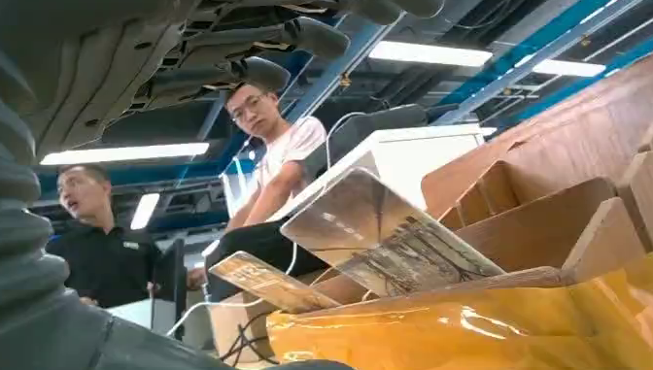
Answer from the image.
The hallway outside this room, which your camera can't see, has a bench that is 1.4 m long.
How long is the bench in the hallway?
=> 1.4 m
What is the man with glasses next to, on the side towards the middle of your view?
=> He is next to a white piece of furniture with a flat top.
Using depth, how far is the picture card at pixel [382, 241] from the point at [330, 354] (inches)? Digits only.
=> 3.0
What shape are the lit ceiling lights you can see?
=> They are long, narrow rectangles.
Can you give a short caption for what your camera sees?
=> Two men in an indoor workspace
